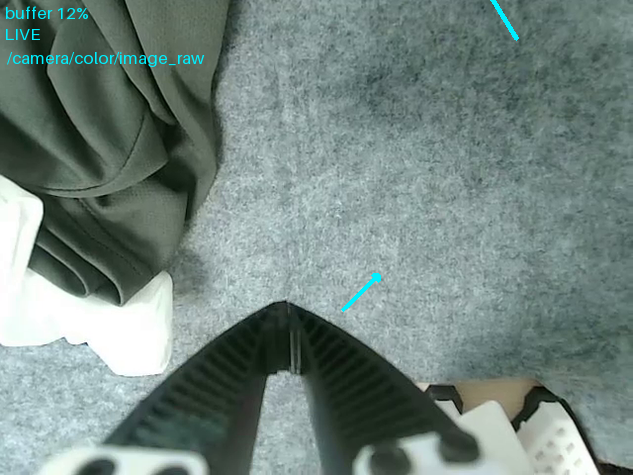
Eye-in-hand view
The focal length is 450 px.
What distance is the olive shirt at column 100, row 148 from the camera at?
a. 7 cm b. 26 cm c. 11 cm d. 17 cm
d.
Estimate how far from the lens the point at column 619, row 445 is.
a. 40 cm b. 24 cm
b.
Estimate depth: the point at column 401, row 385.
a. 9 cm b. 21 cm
a.
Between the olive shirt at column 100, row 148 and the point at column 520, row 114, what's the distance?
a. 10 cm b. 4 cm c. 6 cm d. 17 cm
d.
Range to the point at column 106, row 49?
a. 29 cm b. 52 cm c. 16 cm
c.
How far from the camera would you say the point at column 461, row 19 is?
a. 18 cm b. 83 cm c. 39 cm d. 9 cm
a.
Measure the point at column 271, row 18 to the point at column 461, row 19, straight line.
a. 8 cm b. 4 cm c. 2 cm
a.
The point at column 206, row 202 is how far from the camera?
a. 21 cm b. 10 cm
a.
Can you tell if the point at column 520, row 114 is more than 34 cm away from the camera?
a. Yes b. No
b.
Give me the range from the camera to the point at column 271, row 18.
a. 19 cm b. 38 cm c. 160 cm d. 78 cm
a.
